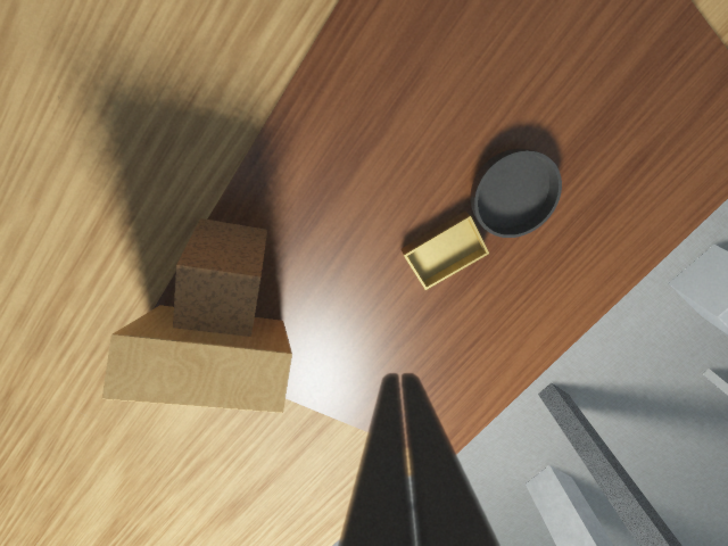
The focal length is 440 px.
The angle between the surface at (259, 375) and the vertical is 65 deg.
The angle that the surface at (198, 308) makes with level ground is 0 deg.
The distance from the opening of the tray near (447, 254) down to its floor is 12 mm.
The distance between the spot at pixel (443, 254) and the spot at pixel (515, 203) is 80 mm.
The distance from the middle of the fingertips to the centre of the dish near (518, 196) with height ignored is 167 mm.
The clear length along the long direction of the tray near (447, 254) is 64 mm.
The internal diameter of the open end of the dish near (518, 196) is 73 mm.
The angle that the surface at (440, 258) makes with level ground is 0 deg.
